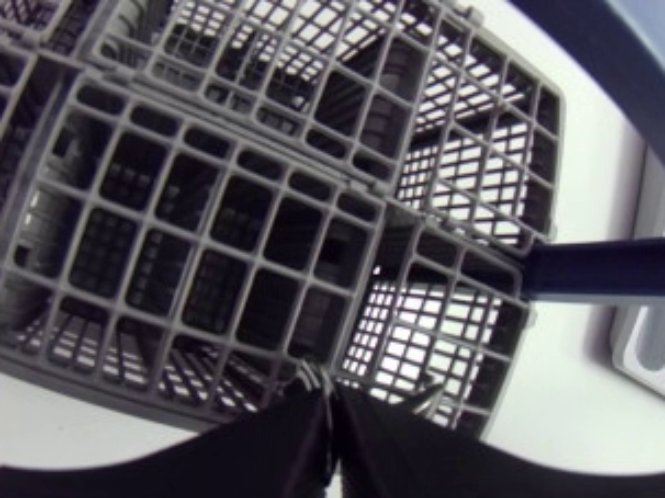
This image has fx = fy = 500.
Depth comparison of the surface at (393, 242) and the surface at (150, 58): the farther is the surface at (393, 242).
The camera's distance to the surface at (516, 88) comes out to 17.1 cm.
The distance between the lens and the surface at (150, 220) is 11.1 cm.
From the lens, the surface at (444, 249) is about 14.8 cm away.
The depth at the surface at (106, 44) is 10.6 cm.
Judging by eye, the surface at (60, 297) is 10.2 cm from the camera.
distance from the surface at (444, 249) to the surface at (150, 220) is roughly 8.5 cm
